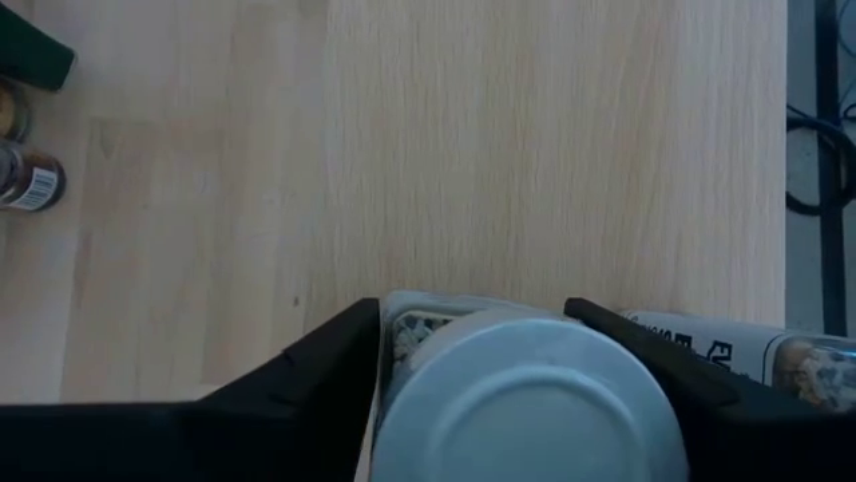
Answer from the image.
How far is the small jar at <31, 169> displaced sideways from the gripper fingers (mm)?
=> Probably 261 mm left.
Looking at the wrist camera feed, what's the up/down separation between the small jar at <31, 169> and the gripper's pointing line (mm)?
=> Offset is 5 mm up.
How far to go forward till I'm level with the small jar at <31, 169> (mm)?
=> Looks like 170 mm.
